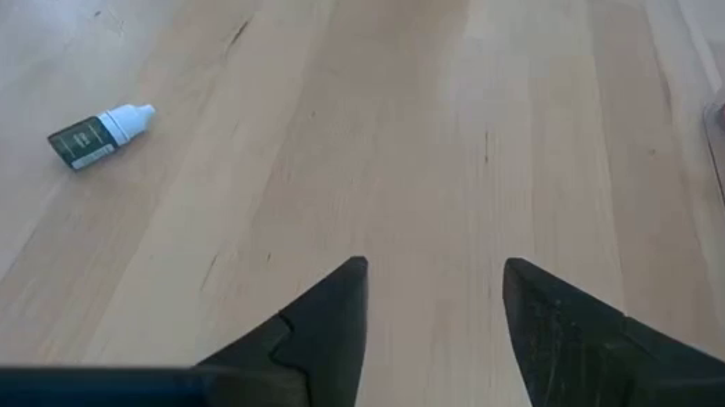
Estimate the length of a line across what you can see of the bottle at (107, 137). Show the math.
Actual size ≈ 1.7 cm
Edge pixels: (97, 116), (113, 150)
Size in pixels = √((113 − 97)² + (150 − 116)²) = 38 px
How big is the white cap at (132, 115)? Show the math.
Actual size ≈ 2.2 cm
Edge pixels: (110, 130), (148, 105)
Size in pixels = √((148 − 110)² + (130 − 105)²) = 45 px
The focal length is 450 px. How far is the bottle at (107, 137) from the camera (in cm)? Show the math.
Distance = focal length × actual size / size in pixels = 450 × 1.7 / 38 = 20.1 cm
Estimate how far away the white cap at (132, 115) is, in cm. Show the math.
Distance = focal length × actual size / size in pixels = 450 × 2.2 / 45 = 22.0 cm
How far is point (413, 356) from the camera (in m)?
0.192
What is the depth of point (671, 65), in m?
0.317
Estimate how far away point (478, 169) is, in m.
0.248
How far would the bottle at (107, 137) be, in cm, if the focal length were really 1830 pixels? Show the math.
Distance = focal length × actual size / size in pixels = 1830 × 1.7 / 38 = 81.9 cm
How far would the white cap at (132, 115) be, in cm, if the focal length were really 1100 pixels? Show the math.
Distance = focal length × actual size / size in pixels = 1100 × 2.2 / 45 = 53.8 cm
